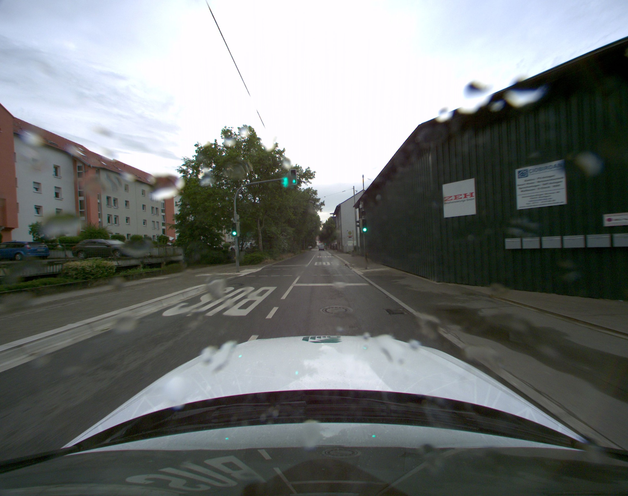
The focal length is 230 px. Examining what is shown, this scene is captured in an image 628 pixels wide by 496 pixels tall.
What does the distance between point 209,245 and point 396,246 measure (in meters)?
22.1

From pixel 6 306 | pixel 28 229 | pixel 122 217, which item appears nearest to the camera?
pixel 6 306

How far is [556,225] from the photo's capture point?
6544 mm

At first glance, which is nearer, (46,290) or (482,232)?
(482,232)

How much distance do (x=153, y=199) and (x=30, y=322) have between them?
47.9 m

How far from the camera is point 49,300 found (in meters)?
8.51

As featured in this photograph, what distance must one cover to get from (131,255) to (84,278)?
5777 mm

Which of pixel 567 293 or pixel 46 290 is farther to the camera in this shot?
pixel 46 290

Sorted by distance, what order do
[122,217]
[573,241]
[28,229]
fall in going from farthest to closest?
[122,217] → [28,229] → [573,241]

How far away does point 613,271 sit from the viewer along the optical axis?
19.1 ft

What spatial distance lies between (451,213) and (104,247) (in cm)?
1841

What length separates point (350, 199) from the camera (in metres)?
50.2

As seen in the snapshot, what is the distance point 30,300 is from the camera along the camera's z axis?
8.66 m

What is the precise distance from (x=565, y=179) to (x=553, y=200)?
1.88 ft

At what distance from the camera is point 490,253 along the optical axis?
766 cm

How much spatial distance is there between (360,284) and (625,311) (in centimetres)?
673

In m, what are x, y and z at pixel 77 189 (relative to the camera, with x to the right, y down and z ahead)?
(-32.14, -7.50, 31.33)

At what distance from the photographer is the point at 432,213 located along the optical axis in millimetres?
9117

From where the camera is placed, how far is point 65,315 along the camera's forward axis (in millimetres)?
5445

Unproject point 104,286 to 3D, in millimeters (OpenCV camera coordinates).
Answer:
(-10807, 1994, 11854)

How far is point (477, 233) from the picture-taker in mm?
7898

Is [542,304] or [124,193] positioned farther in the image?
[124,193]

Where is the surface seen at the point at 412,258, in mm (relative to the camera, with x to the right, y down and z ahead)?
(4493, 538, 11246)
